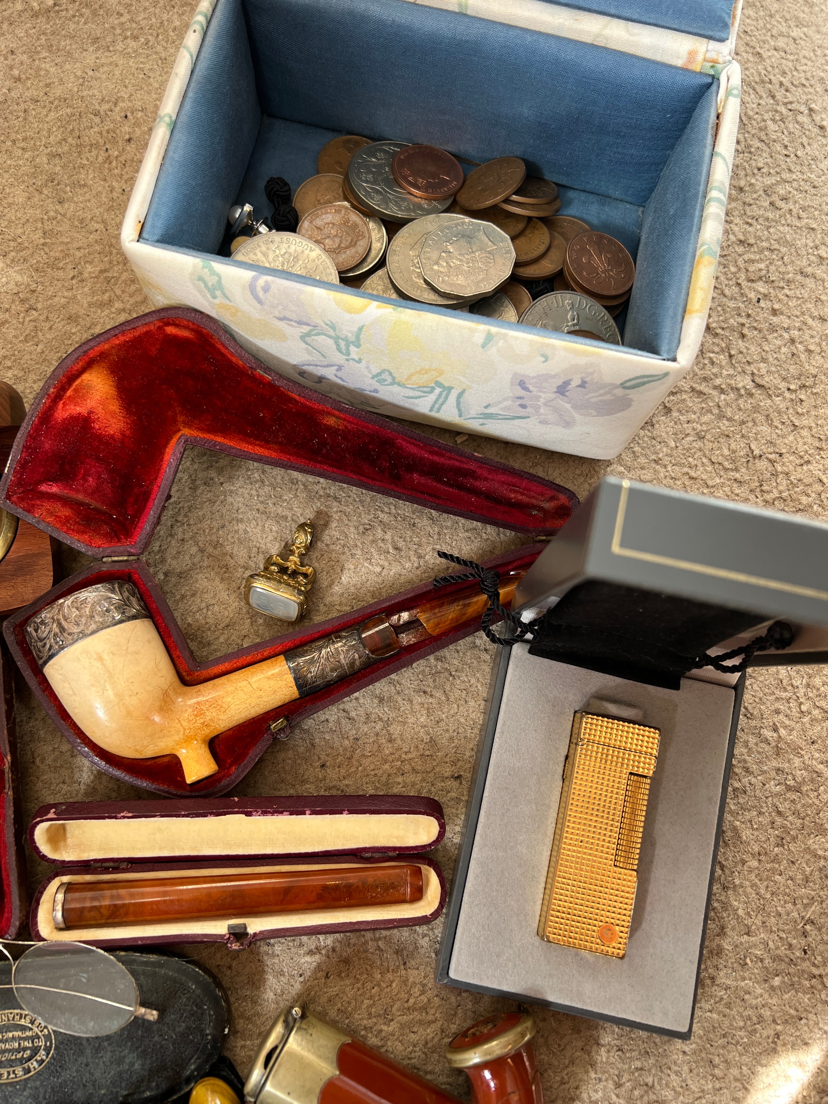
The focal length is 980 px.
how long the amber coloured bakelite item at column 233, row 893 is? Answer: 97 mm
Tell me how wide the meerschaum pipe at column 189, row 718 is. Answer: 55 mm
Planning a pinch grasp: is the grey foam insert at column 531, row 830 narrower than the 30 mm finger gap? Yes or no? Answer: no
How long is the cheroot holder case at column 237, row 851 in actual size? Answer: 106 mm
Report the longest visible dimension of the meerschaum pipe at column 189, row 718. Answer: 128 mm
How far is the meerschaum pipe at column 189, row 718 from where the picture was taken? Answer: 271 mm
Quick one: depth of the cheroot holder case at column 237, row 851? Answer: 263 mm
